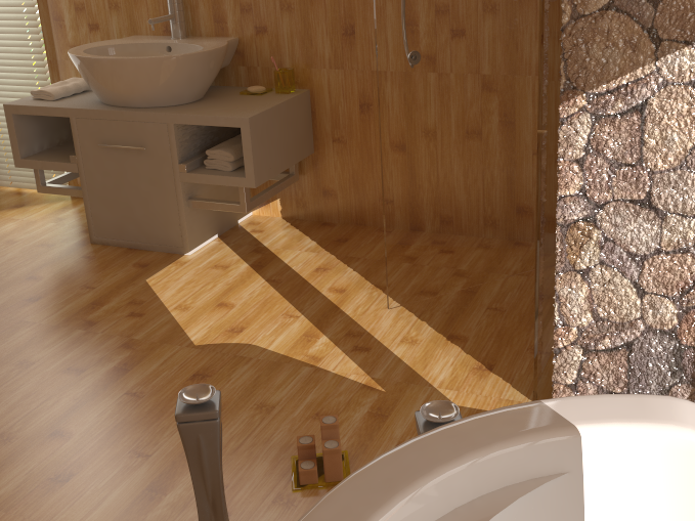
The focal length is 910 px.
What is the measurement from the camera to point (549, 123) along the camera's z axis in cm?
206

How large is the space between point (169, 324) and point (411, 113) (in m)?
1.06

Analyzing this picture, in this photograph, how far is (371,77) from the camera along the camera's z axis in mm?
3553

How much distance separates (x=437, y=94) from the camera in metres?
2.81

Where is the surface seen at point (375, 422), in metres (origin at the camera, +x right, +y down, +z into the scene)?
(0.07, 0.43, 2.41)

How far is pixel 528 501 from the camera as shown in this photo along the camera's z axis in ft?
3.63

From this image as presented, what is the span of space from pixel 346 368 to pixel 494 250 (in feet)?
2.45

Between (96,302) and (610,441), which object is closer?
(610,441)

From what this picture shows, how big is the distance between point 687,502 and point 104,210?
9.81 ft

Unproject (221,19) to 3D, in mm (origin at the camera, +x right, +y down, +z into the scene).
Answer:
(-517, -990, 3731)

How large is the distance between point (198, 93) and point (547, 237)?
185 centimetres

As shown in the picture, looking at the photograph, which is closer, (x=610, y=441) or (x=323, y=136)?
(x=610, y=441)

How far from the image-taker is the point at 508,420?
1.13 meters

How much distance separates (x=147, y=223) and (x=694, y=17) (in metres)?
2.37

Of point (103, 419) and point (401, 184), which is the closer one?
point (103, 419)

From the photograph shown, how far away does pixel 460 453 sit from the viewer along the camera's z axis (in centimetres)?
107

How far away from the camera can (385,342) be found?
283 centimetres

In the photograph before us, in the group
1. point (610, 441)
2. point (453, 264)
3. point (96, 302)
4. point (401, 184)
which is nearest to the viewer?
point (610, 441)

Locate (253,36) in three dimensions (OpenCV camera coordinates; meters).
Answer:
(-0.38, -0.92, 3.70)

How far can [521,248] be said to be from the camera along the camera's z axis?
3158mm

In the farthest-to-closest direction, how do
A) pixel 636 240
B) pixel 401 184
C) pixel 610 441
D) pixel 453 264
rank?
pixel 453 264 → pixel 401 184 → pixel 636 240 → pixel 610 441

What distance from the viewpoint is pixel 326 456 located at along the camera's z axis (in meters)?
2.15

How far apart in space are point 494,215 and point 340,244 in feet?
2.58
